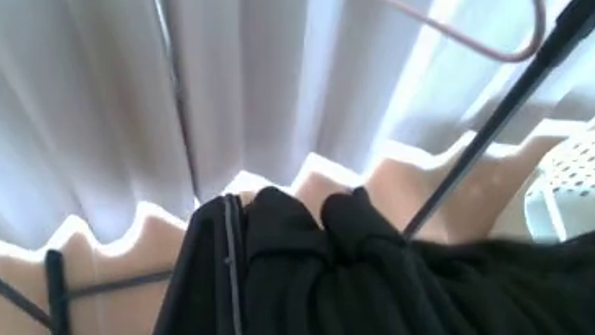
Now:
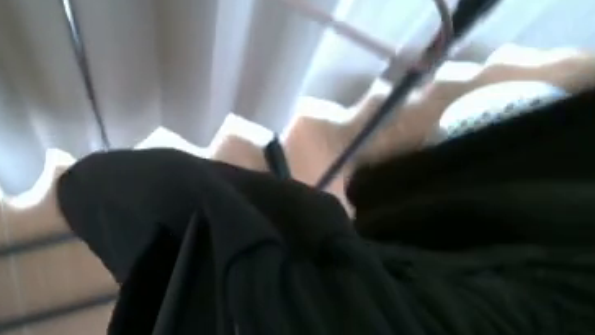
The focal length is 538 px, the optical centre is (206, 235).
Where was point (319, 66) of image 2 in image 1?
[404, 108]
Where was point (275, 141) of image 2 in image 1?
[360, 185]
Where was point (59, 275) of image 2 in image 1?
[144, 318]
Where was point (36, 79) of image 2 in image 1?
[132, 126]
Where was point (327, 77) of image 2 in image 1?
[413, 123]
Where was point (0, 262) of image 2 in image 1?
[88, 300]
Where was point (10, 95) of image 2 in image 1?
[110, 147]
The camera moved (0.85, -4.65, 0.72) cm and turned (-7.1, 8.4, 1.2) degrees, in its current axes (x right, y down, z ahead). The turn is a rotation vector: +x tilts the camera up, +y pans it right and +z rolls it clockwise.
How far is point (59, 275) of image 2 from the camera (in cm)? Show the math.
In image 1: (144, 318)
Lens distortion: small
Corrected for the turn = (144, 318) rotated by (7.1, -8.4, -1.2) degrees = (64, 254)
Disparity in y = 254 − 275 = -21 px
Pixels from centre = 254 − 235 = 19 px
Depth = (focal length × move down − pixels from centre × move ahead) ÷ disparity = (538 × (-4.65) − 19 × 0.72) ÷ (-21) = (-2501.7 − 13.68) ÷ (-21) = -2515.38 ÷ (-21) = 119.8 cm
